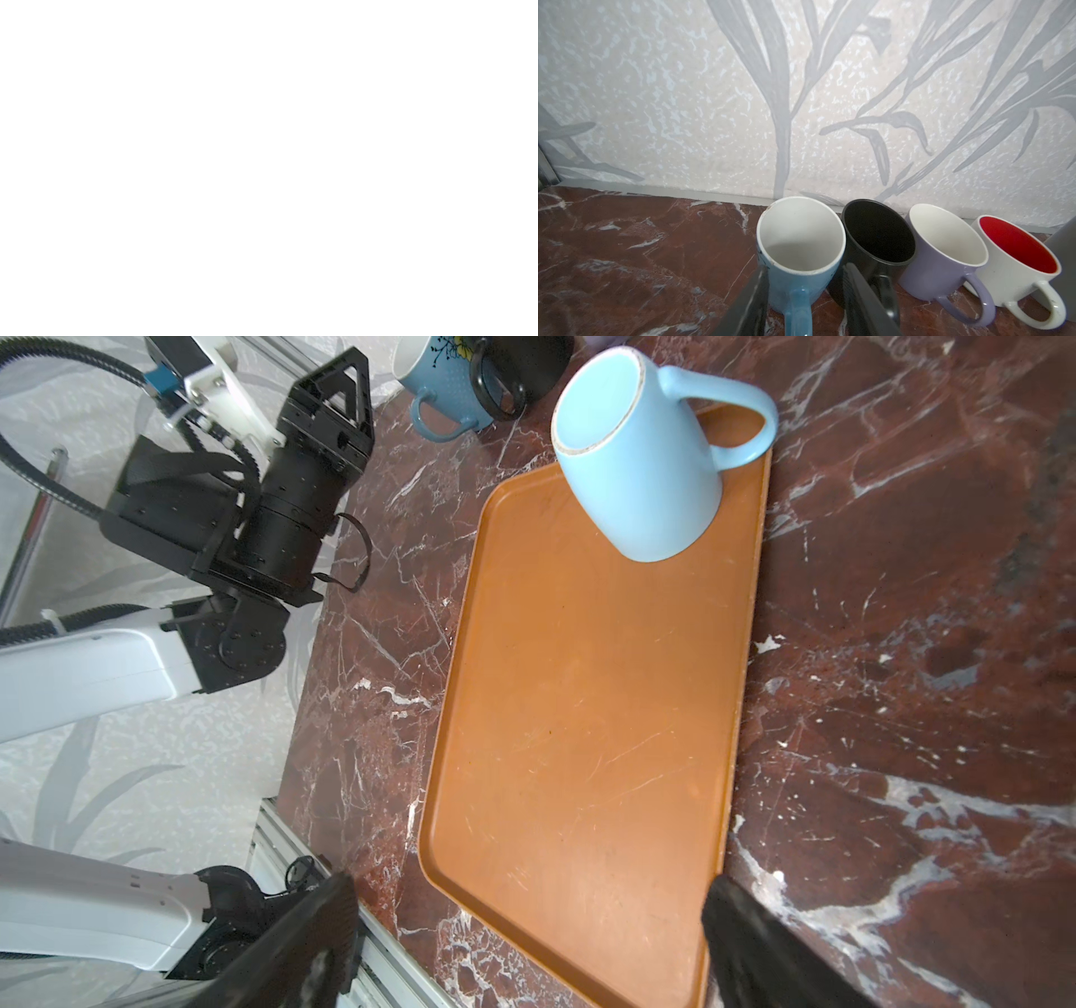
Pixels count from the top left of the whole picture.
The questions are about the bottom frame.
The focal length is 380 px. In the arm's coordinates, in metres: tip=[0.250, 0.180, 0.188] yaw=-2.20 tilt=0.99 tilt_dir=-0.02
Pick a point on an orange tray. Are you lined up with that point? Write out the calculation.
Orange tray: at (582, 713)
Spot straight below the gripper: (715, 835)
Offset right in the picture ≈ -0.085 m
Offset up in the picture ≈ 0.078 m
Picture right, in the arm's axes = (cos(yaw), sin(yaw)) = (cos(-2.20), sin(-2.20)) = (-0.589, -0.808)
Picture up, in the arm's axes = (-sin(yaw), cos(yaw)) = (0.808, -0.589)
Move = offset right * picture right + offset up * picture up = -0.085 * (-0.589, -0.808) + 0.078 * (0.808, -0.589) = (0.113, 0.023) m
Target = tip + move = (0.250, 0.180) + (0.113, 0.023) = (0.363, 0.203) m
Distance to move = sqrt(0.113^2 + 0.023^2) = 0.115 m
Lined up (within 0.02 m)? 0.115 >= 0.02, so no
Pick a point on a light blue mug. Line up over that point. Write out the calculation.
Light blue mug: at (641, 452)
Spot straight below the gripper: (715, 835)
Offset right in the picture ≈ 0.012 m (measured in the arm's xy plane; from this camera angle, the point appears left of the landing spot)
Offset up in the picture ≈ 0.184 m
Picture right, in the arm's axes = (cos(yaw), sin(yaw)) = (cos(-2.20), sin(-2.20)) = (-0.589, -0.808)
Picture up, in the arm's axes = (-sin(yaw), cos(yaw)) = (0.808, -0.589)
Move = offset right * picture right + offset up * picture up = 0.012 * (-0.589, -0.808) + 0.184 * (0.808, -0.589) = (0.142, -0.118) m
Target = tip + move = (0.250, 0.180) + (0.142, -0.118) = (0.392, 0.062) m
Distance to move = sqrt(0.142^2 + (-0.118)^2) = 0.185 m
Lined up before moving (within 0.02 m)? 0.185 >= 0.02, so no
